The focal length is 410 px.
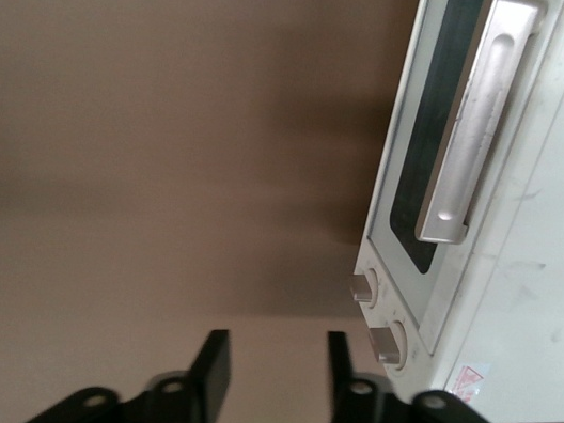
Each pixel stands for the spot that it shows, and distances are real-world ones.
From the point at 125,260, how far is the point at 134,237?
0.028m

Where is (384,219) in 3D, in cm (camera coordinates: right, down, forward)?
(9.4, 0.7, 37.2)

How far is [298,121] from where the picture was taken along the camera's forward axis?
385mm

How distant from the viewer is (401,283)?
0.320 metres

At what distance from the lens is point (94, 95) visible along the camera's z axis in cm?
35.6

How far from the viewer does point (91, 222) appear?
0.408 m

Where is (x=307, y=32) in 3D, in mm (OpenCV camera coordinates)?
(22, -154, 351)

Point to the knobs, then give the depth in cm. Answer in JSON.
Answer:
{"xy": [387, 345], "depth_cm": 30.9}

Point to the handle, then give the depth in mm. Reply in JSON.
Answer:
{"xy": [480, 120], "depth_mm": 204}

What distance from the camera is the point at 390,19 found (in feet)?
1.156

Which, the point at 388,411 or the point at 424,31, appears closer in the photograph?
the point at 388,411

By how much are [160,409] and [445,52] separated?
0.281 metres

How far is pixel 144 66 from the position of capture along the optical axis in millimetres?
350

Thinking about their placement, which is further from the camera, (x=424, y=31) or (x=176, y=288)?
(x=176, y=288)

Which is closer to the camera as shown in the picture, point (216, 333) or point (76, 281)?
point (216, 333)

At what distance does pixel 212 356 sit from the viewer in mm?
130

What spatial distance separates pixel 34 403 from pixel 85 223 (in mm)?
253

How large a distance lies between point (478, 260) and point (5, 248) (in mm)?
418

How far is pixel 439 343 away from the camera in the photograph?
0.833 feet
